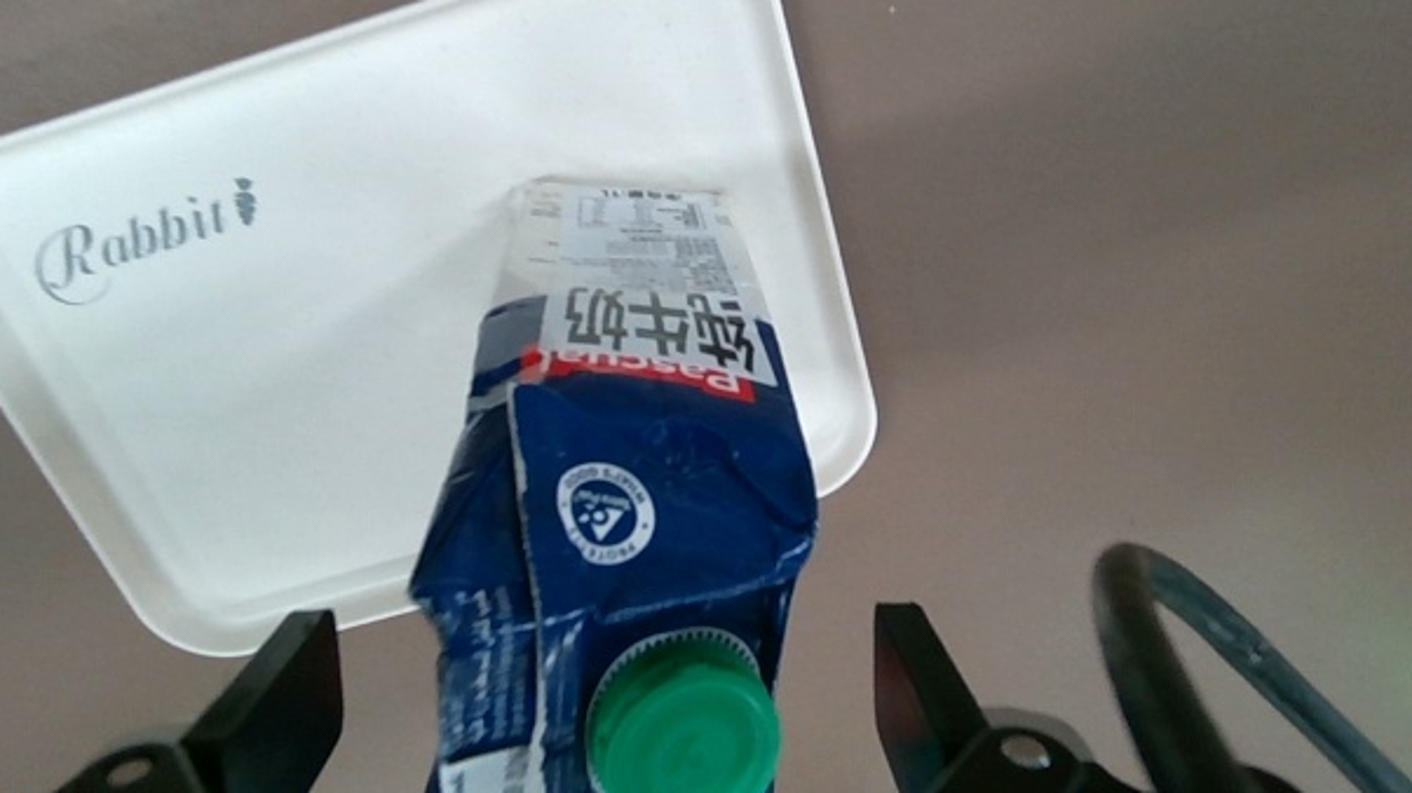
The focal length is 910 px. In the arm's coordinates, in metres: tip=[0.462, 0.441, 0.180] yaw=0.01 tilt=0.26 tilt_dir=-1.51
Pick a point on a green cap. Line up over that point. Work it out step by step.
Green cap: at (686, 730)
Going straight down, the gripper lands at: (606, 620)
Error right in the picture ~ 0.013 m
Error up in the picture ~ 0.001 m
Picture right, in the arm's axes = (cos(yaw), sin(yaw)) = (cos(0.01), sin(0.01)) = (1.000, 0.010)
Picture up, in the arm's axes = (-sin(yaw), cos(yaw)) = (-0.010, 1.000)
Move = error right * picture right + error up * picture up = 0.013 * (1.000, 0.010) + 0.001 * (-0.010, 1.000) = (0.013, 0.001) m
Goal = tip + move = (0.462, 0.441) + (0.013, 0.001) = (0.475, 0.442) m
Length of the move = sqrt(0.013**2 + 0.001**2) = 0.013 m
Lined up before moving (within 0.02 m)? 0.013 < 0.02, so yes
